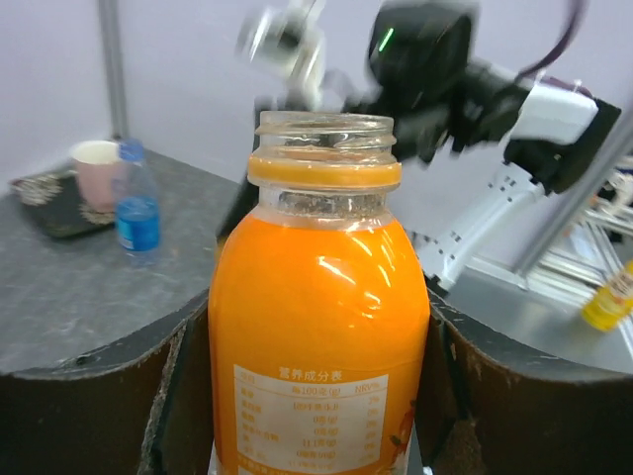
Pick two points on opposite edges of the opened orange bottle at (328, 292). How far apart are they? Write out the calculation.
True span ≈ 5.6 cm
Opposite edges: (210, 292), (426, 292)
Span in the image = 426 - 210 = 216 px
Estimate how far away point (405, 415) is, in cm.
4.9
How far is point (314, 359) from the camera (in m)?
0.085
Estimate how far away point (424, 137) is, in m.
0.304
